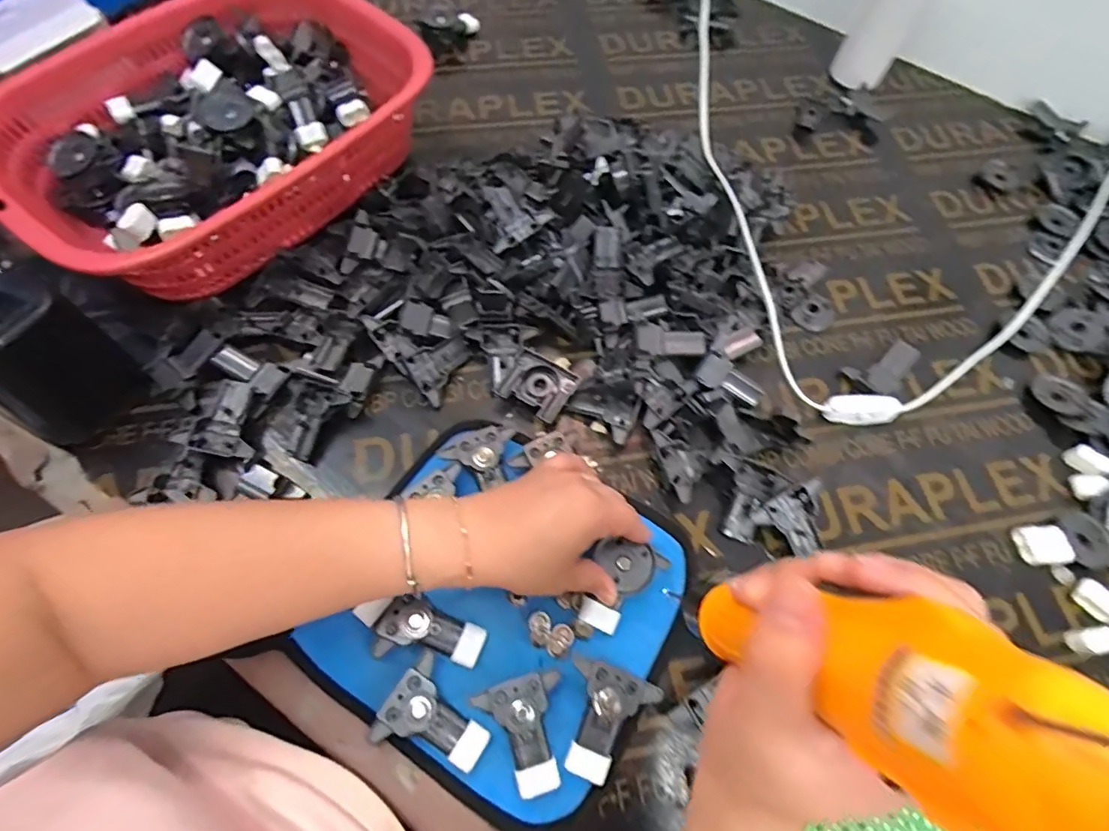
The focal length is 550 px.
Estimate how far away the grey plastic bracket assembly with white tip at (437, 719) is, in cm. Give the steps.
Edge pixels: (392, 689), (483, 752)
True span ≈ 6.7 cm
Span in the image = sqrt((483 - 392)^2 + (752 - 689)^2) = 111 px
Depth = focal length * true span / span in the image = 550 * 6.7 / 111 = 33.2 cm
